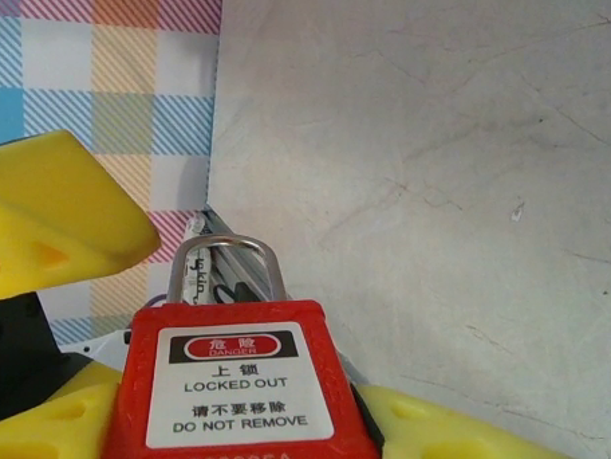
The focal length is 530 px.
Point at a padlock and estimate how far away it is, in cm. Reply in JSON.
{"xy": [239, 428], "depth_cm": 7.5}
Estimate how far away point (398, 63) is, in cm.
34.6
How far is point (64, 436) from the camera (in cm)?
7.2
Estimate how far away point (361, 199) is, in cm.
39.4
